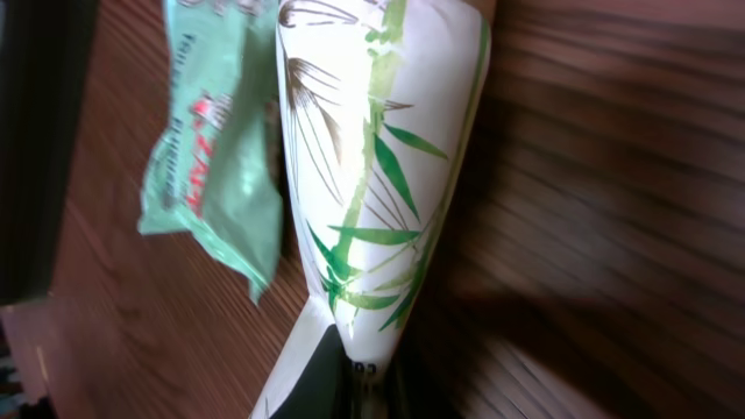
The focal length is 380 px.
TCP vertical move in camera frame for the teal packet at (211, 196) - Up
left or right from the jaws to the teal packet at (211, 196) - Left
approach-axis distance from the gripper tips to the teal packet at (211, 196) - 4.3cm
